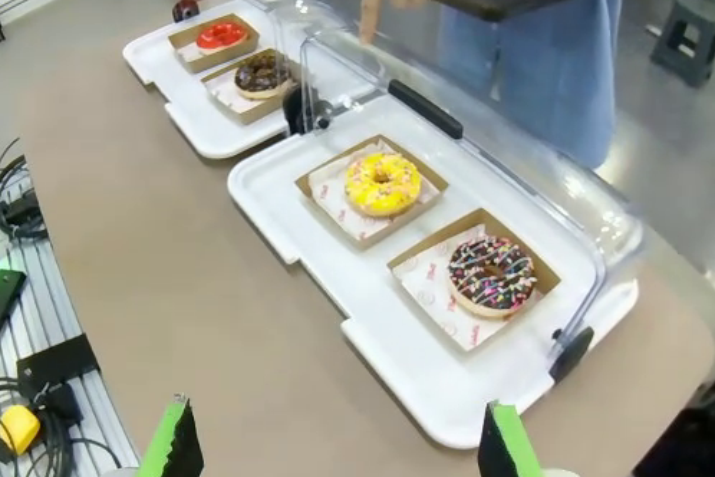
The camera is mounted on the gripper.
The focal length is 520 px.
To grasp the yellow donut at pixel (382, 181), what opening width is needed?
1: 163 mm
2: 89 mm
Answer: 2
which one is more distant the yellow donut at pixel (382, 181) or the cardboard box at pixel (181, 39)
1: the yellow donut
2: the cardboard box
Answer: 2
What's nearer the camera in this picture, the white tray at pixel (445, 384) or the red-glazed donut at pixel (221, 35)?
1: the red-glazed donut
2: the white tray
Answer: 2
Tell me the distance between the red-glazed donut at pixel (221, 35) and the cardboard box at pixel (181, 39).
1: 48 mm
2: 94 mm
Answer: 2
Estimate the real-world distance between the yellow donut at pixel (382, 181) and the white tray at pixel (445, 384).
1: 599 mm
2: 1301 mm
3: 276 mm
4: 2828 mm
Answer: 3
